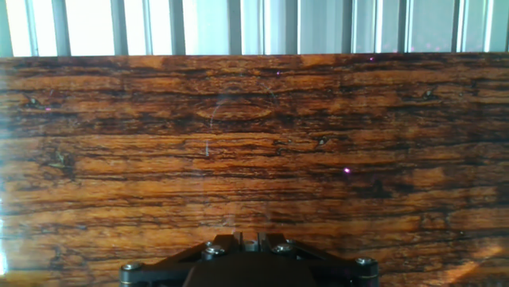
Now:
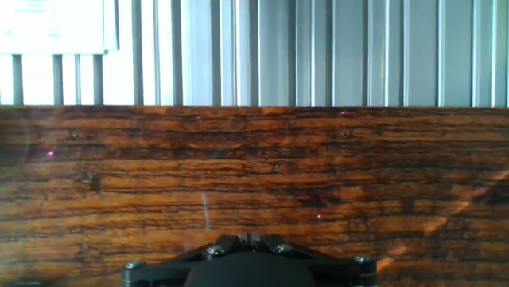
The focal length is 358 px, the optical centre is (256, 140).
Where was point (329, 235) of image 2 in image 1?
[393, 234]
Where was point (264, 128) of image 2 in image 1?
[305, 87]
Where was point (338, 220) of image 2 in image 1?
[407, 214]
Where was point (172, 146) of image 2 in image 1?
[172, 114]
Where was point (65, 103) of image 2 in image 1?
[16, 54]
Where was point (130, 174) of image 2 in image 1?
[115, 155]
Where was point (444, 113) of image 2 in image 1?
out of view
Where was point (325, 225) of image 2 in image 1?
[389, 221]
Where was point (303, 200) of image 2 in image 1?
[359, 188]
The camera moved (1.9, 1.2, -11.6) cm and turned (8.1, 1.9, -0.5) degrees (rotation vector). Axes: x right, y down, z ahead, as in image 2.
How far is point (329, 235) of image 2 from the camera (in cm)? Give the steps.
In image 1: (393, 234)
Lens distortion: small
Corrected for the turn = (393, 234) rotated by (-8.1, -1.9, 0.5) degrees = (385, 290)
Disparity in x = 385 − 329 = 56 px
Pixels from centre = 385 − 256 = 129 px
Depth = (focal length × move right − pixels from centre × move ahead) ÷ disparity = (358 × 1.9 − 129 × (-11.6)) ÷ 56 = (680.2 − (-1496.4)) ÷ 56 = 2176.6 ÷ 56 = 38.9 cm
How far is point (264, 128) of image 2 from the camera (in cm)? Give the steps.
In image 1: (305, 87)
Lens distortion: small
Corrected for the turn = (305, 87) rotated by (-8.1, -1.9, 0.5) degrees = (293, 138)
Disparity in x = 293 − 264 = 29 px
Pixels from centre = 293 − 256 = 37 px
Depth = (focal length × move right − pixels from centre × move ahead) ÷ disparity = (358 × 1.9 − 37 × (-11.6)) ÷ 29 = (680.2 − (-429.2)) ÷ 29 = 1109.4 ÷ 29 = 38.3 cm
